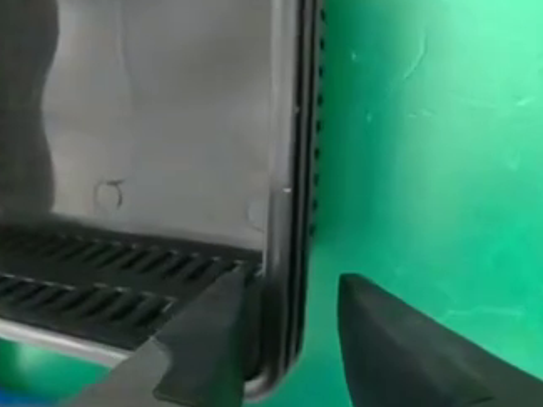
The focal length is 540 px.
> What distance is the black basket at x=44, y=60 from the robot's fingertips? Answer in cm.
12.6 cm
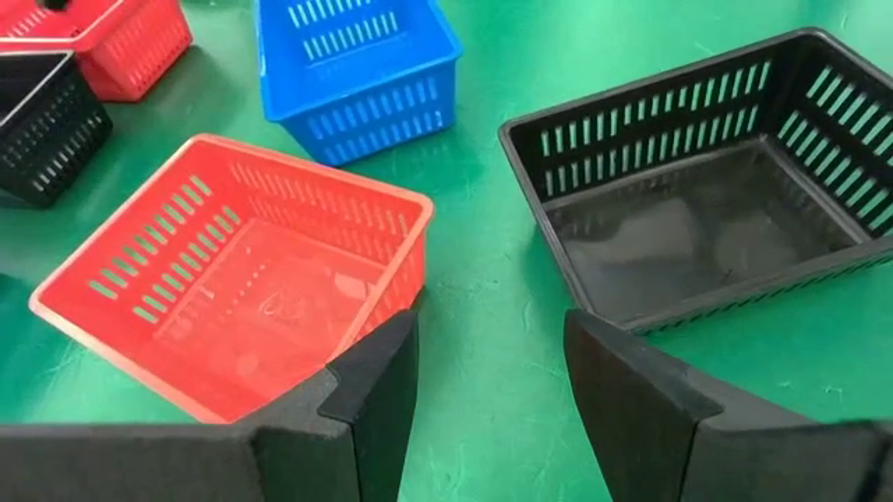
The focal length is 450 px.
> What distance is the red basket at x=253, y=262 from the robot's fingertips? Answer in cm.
19.3 cm
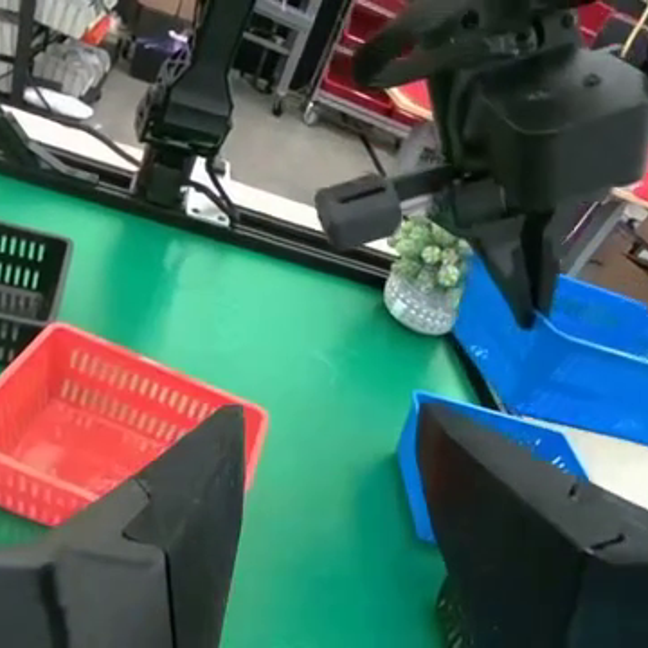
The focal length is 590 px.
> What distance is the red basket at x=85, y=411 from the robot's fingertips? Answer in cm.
31.3 cm
